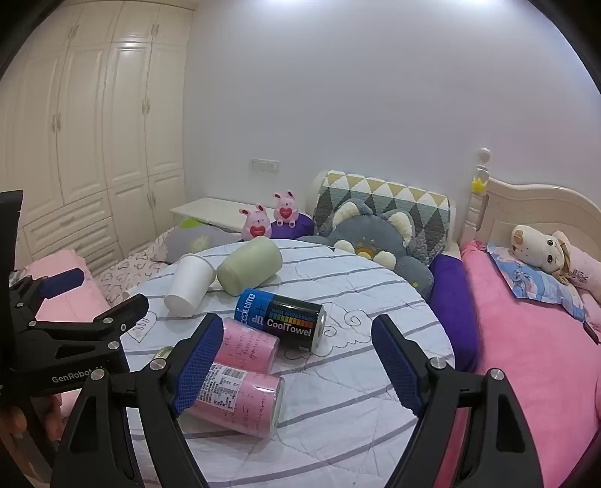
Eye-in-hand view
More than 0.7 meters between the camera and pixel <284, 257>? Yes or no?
No
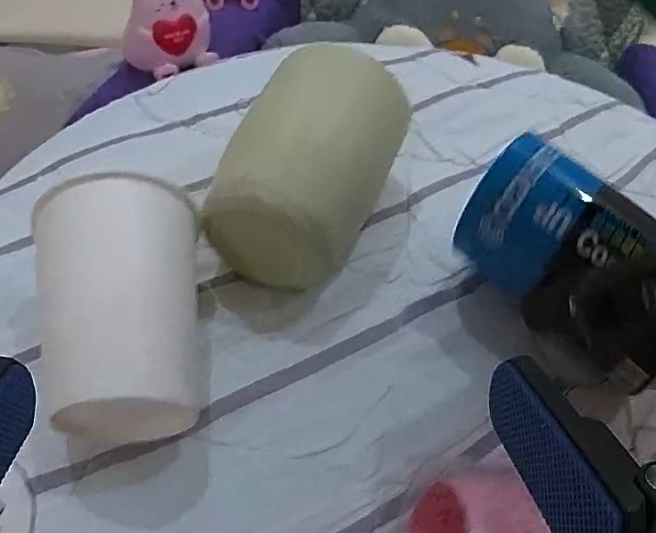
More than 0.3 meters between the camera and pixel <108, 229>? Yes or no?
No
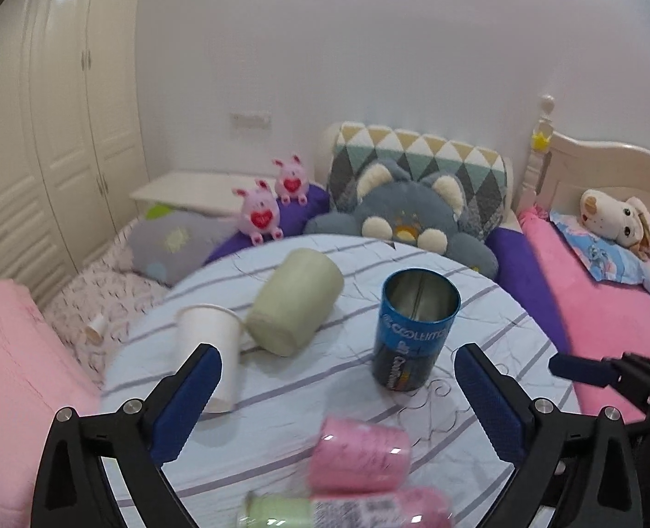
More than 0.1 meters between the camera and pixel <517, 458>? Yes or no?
No
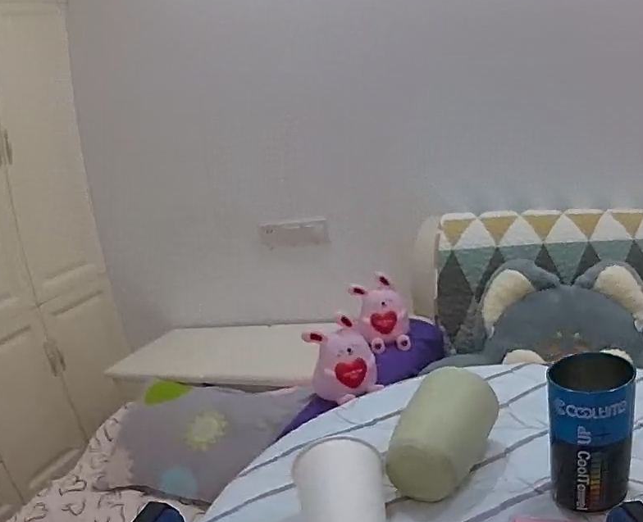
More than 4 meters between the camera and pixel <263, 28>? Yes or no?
No
